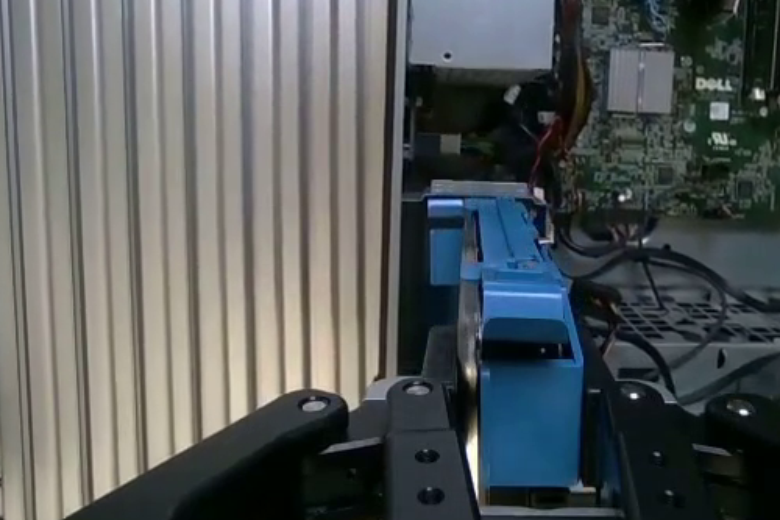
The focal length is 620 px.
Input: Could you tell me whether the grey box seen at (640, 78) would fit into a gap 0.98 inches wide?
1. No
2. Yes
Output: 1
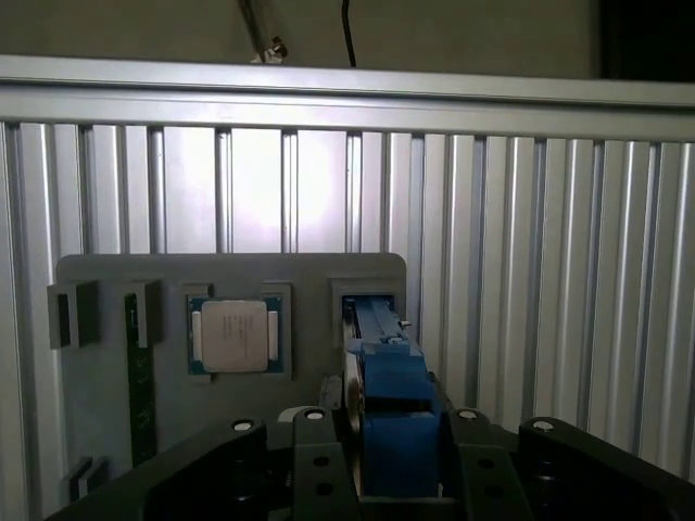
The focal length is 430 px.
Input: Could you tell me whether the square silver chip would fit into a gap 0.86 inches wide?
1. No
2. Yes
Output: 1
